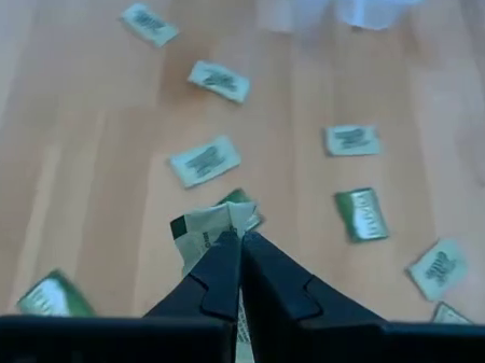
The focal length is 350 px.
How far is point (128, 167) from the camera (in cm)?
31.9
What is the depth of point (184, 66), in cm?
36.6
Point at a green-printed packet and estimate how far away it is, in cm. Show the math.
Position in the image: (358, 200)
Edges: (353, 191), (370, 241)
Apparent size = sqrt((370 - 353)**2 + (241 - 191)**2) = 53 px
Real size ~ 4.9 cm
Distance from the camera = focal length * real size / apparent size = 350 * 4.9 / 53 = 32.4 cm
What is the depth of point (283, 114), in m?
0.36
